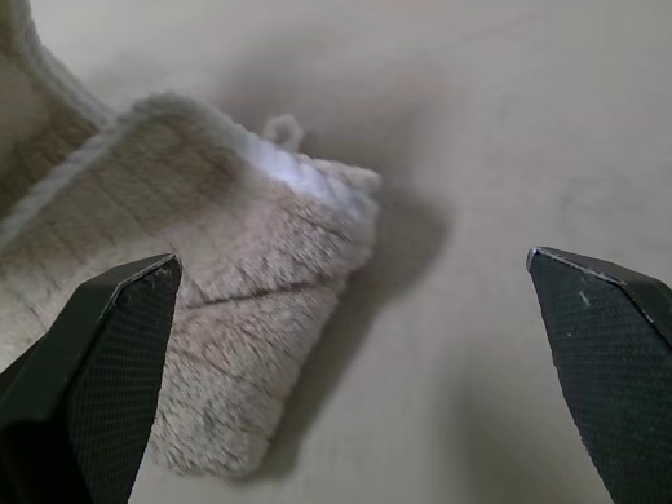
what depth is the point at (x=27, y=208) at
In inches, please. 6.3 inches
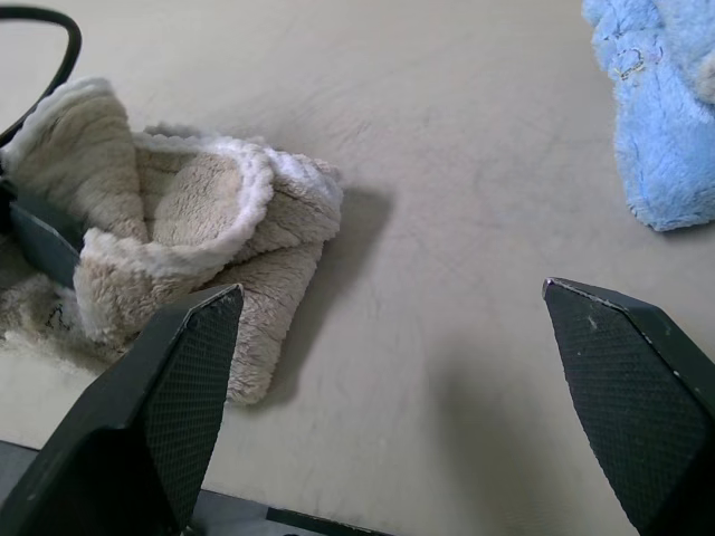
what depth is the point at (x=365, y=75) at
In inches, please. 10.6 inches
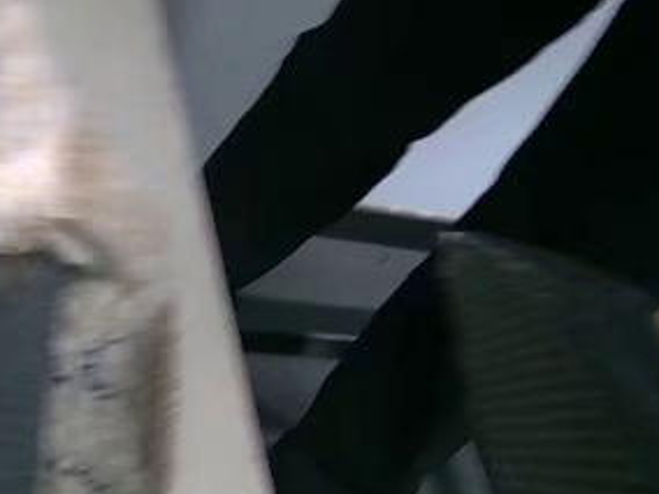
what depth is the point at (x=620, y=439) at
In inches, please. 3.0 inches
